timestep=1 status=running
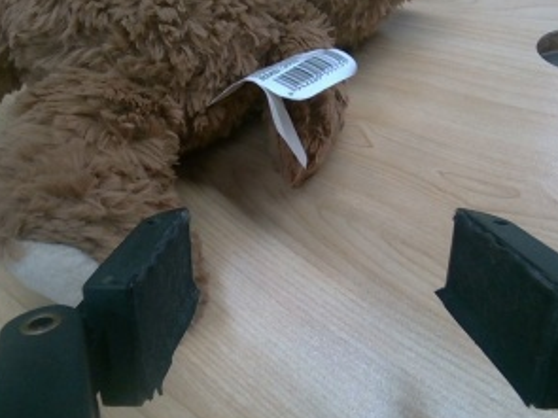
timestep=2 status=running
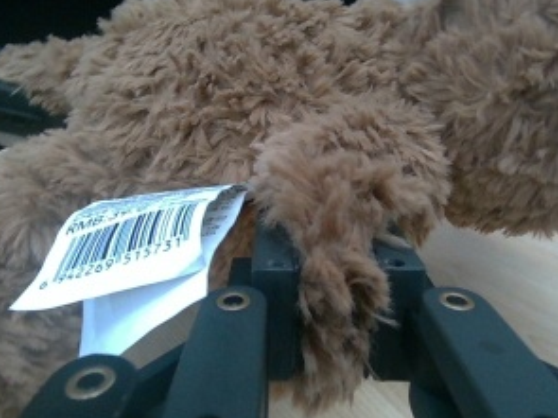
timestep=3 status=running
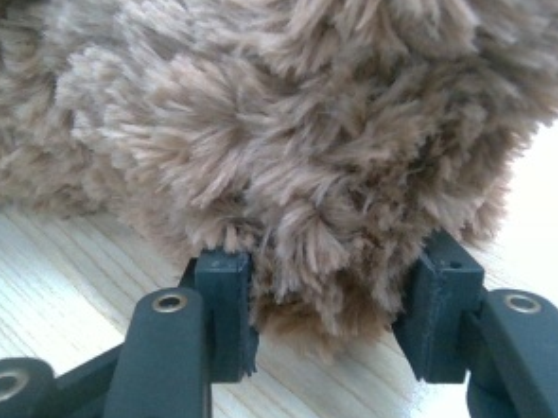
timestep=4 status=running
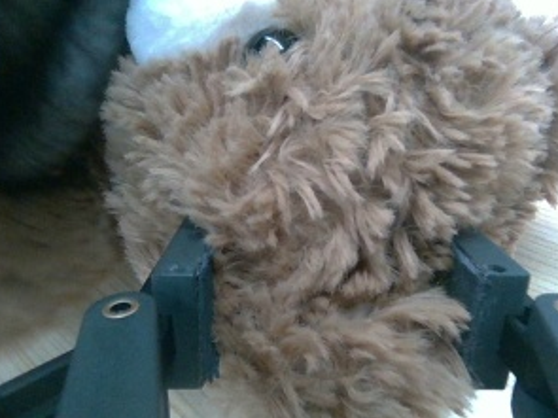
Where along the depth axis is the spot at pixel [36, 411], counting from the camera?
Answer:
Approximately 6.1 cm.
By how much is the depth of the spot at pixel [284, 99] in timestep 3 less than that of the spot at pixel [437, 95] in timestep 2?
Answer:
7.5 cm.
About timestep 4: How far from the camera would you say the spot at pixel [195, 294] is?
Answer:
Approximately 7.2 cm.
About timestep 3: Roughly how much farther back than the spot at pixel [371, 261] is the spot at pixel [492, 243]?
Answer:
Approximately 6.1 cm.
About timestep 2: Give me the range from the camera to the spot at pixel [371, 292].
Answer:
Approximately 8.3 cm.
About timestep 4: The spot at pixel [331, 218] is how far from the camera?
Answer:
Approximately 8.1 cm.
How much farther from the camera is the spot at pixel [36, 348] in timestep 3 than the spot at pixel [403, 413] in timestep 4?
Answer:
6.2 cm.
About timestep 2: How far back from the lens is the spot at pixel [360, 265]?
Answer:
Approximately 8.5 cm.
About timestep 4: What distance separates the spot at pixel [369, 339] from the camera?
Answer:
Approximately 7.8 cm.
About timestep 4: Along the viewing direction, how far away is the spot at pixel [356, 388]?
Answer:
Approximately 7.8 cm.
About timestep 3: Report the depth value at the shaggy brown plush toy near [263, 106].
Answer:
Approximately 7.4 cm.
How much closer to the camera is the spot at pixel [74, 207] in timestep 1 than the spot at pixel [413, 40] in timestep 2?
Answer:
2.1 cm.
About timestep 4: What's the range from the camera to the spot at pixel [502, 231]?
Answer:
Approximately 9.2 cm.
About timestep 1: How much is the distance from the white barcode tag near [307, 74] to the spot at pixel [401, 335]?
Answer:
Approximately 10.3 cm.
